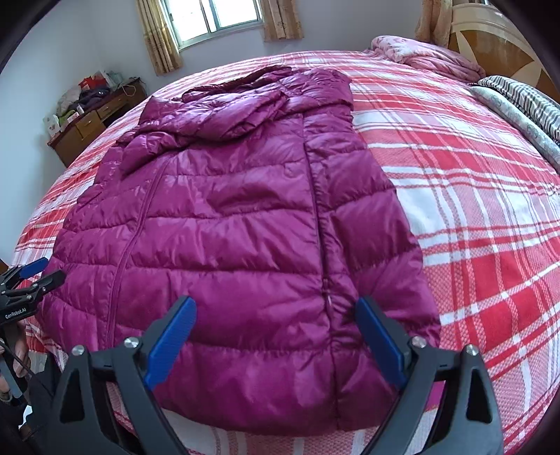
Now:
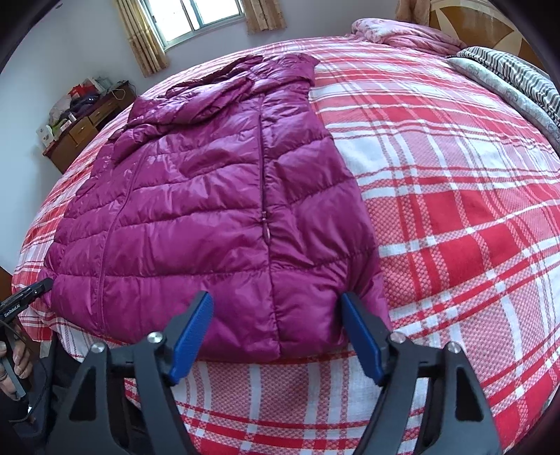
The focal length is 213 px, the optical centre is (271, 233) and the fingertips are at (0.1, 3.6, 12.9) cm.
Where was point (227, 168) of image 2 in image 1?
[275, 215]
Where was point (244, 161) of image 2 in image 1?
[296, 207]
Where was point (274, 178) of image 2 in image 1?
[335, 238]
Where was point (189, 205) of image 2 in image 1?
[231, 260]
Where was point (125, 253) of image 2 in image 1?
[143, 304]
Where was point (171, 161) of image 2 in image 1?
[196, 188]
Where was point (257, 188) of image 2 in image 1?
[315, 247]
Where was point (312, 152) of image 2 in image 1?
[376, 208]
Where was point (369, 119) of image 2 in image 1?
[421, 164]
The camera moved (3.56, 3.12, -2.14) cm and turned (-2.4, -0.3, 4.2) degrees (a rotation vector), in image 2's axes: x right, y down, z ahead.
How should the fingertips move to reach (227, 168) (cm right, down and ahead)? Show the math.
Same point in image 1: (275, 215)
Lens distortion: small
Corrected for the turn = (275, 215) rotated by (2.4, 0.3, -4.2) degrees = (274, 206)
Shift in x = 274 - 227 = 47 px
Pixels from centre = 274 - 271 = 3 px
Depth = (focal length * move right - pixels from centre * move ahead) / shift = (213 * 3.56 - 3 * (-2.14)) / 47 = (758.28 - (-6.42)) / 47 = 764.7 / 47 = 16.3 cm
Right of the camera ~ -3.6 cm
Down from the camera ~ -5.2 cm
Offset = (right, down, depth) - fingertips = (-3.6, -5.2, 16.3) - (0.1, 3.6, 12.9) = (-3.7, -8.8, 3.4) cm
Between the fingers? no
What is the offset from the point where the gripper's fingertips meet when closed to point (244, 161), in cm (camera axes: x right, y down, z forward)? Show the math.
Same point in image 1: (296, 207)
Lens distortion: small
Corrected for the turn = (296, 207) rotated by (2.4, 0.3, -4.2) degrees = (295, 196)
Shift in x = 295 - 244 = 51 px
Pixels from centre = 295 - 271 = 24 px
Depth = (focal length * move right - pixels from centre * move ahead) / shift = (213 * 3.56 - 24 * (-2.14)) / 51 = (758.28 - (-51.36)) / 51 = 809.64 / 51 = 15.9 cm
Right of the camera ~ -2.1 cm
Down from the camera ~ -5.6 cm
Offset = (right, down, depth) - fingertips = (-2.1, -5.6, 15.9) - (0.1, 3.6, 12.9) = (-2.2, -9.2, 3.0) cm
Between the fingers? no
